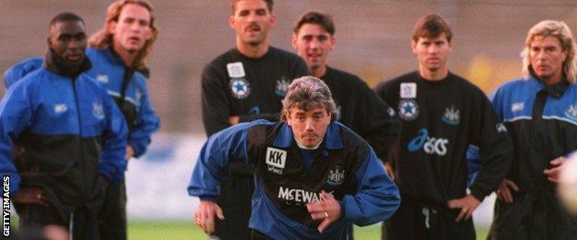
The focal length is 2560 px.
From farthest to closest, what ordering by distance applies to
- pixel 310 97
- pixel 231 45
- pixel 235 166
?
1. pixel 231 45
2. pixel 235 166
3. pixel 310 97

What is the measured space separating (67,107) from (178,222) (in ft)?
44.3

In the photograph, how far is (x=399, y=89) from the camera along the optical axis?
18.3 meters

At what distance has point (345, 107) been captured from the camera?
18000 millimetres

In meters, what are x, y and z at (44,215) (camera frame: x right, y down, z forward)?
(-1.58, 0.62, 16.64)

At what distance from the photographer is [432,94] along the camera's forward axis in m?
18.1

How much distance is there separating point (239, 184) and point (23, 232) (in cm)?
665

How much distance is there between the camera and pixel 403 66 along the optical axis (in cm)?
3341

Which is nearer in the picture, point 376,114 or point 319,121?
point 319,121

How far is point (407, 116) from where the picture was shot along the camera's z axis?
59.6 ft

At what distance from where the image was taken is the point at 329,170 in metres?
14.1

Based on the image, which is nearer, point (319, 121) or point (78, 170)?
point (319, 121)

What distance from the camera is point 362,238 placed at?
27.3 metres

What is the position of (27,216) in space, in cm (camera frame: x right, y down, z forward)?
(-169, 63, 1658)

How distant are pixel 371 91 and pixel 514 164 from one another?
1.13m

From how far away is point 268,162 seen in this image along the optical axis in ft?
46.5

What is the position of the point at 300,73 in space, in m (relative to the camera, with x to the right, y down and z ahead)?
(0.08, -0.31, 17.08)

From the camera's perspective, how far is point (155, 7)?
33.8 m

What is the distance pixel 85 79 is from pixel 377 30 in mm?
16332

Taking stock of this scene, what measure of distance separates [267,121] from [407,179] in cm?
325

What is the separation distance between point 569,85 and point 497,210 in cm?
103

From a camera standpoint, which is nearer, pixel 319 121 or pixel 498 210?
pixel 319 121

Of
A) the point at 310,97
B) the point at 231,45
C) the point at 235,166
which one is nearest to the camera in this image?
the point at 310,97
